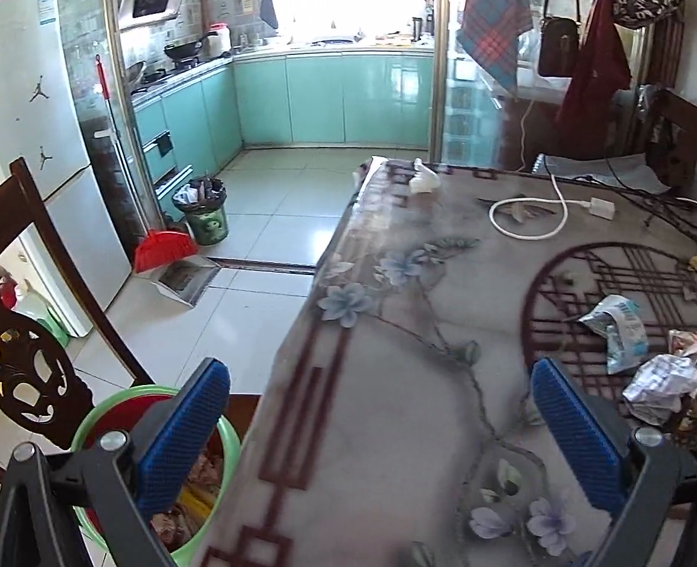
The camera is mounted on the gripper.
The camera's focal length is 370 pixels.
> Camera distance of pixel (188, 119) (inches)? Return JSON.
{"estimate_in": 78}
> Camera distance of pixel (557, 273) (inches)? Return JSON.
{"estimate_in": 17}
> Camera distance of pixel (232, 8) (inches)? Return JSON.
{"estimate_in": 95}
> Camera distance of pixel (516, 523) (inches)? Return JSON.
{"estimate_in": 9}
